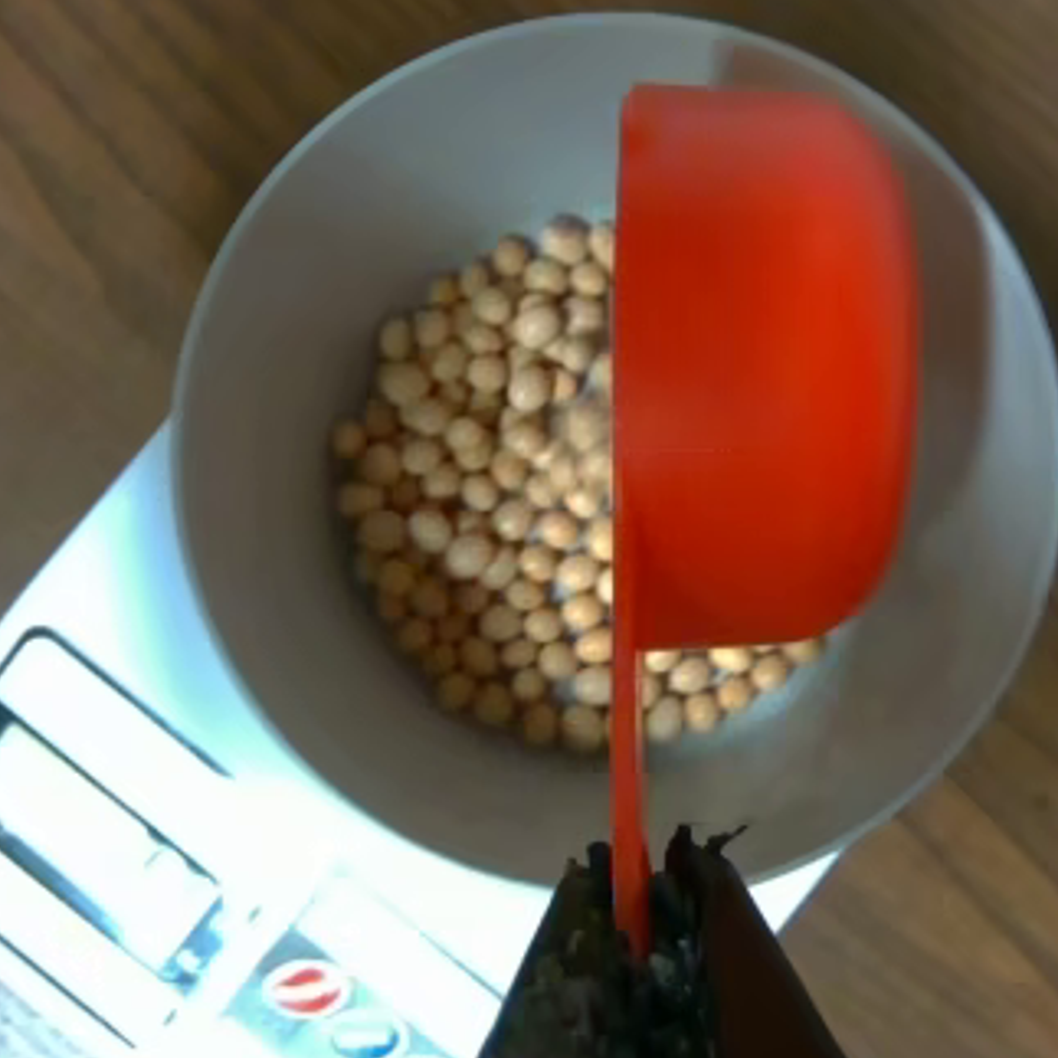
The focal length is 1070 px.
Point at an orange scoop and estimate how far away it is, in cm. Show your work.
Location: (764, 230)
Edges: (615, 520), (897, 522)
Size in the image = sqrt((897 - 615)**2 + (522 - 520)**2) = 282 px
True size ~ 2.9 cm
Depth = focal length * true size / size in the image = 1070 * 2.9 / 282 = 11.0 cm
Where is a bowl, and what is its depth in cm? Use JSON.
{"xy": [466, 152], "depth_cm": 15.7}
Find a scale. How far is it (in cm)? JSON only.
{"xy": [253, 948], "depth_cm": 20.2}
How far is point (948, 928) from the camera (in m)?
0.224
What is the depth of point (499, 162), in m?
0.161
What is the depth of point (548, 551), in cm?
17.7
